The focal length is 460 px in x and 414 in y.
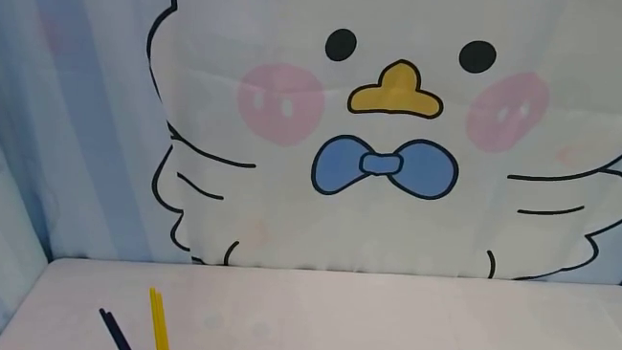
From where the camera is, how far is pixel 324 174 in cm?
66.9

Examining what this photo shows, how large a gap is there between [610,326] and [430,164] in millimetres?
403

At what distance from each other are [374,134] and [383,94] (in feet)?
0.21

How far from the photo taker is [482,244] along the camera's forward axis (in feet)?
2.46

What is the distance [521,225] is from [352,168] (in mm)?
291

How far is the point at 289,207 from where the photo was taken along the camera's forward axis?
2.321ft

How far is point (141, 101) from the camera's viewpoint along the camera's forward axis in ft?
1.91

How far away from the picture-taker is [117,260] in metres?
0.77

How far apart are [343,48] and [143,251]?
1.542 feet

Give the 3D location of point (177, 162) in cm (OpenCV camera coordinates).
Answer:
(-19.4, -1.9, 67.7)

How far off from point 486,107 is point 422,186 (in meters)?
0.15

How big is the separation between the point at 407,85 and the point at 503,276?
0.41 meters

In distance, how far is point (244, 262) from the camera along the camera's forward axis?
0.77m

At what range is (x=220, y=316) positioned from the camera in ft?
2.20

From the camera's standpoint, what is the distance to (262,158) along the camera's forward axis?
0.66 meters

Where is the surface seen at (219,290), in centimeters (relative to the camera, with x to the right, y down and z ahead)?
(-14.5, 20.3, 71.9)

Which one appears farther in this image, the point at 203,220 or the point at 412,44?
the point at 203,220

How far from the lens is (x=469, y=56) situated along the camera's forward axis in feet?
1.87

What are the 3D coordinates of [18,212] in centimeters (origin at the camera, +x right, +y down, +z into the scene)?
(-42.3, 6.0, 66.2)
